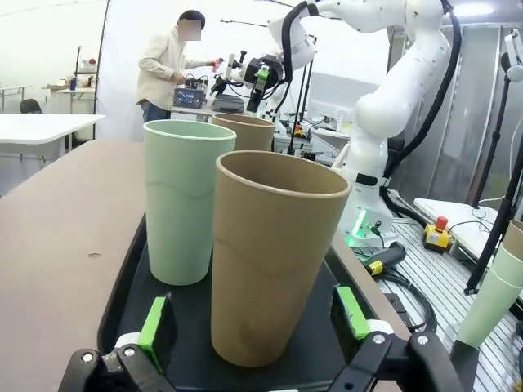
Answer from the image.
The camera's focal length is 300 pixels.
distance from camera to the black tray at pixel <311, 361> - 8.9 in.
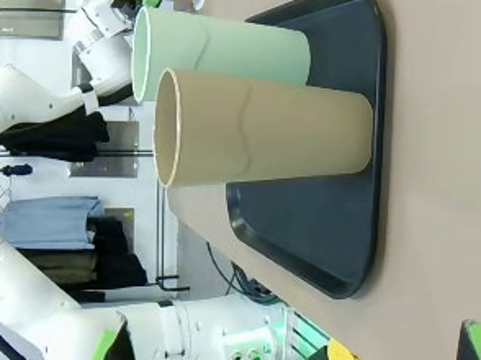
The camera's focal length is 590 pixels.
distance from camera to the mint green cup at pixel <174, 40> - 19.2 in.
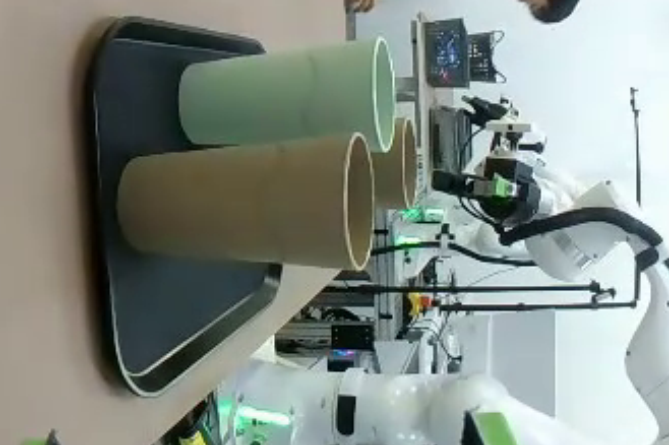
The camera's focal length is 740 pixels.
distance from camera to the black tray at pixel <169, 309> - 21.3 in.
